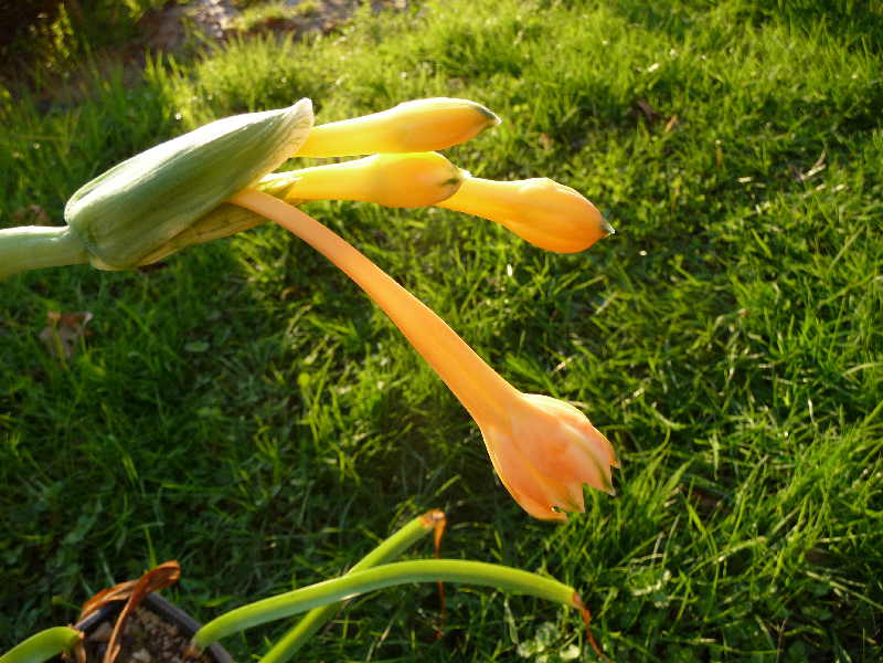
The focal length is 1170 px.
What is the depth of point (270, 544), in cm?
77.7
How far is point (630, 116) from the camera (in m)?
1.125
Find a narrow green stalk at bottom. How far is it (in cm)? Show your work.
Position in the image: (380, 582)
Opposite edges: (194, 635), (572, 589)
Apparent span = √((572 - 194)² + (635 - 589)²) = 381 px
Physical span ≈ 16.6 cm
Distance from the camera = focal length · physical span / apparent span = 1170 · 16.6 / 381 = 51.0 cm
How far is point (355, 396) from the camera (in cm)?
84.4
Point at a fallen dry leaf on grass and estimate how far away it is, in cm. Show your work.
Position in the image: (64, 332)
Opposite edges: (49, 350), (83, 311)
Apparent span = √((83 - 49)² + (350 - 311)²) = 52 px
Physical span ≈ 4.1 cm
Distance from the camera = focal length · physical span / apparent span = 1170 · 4.1 / 52 = 92.2 cm
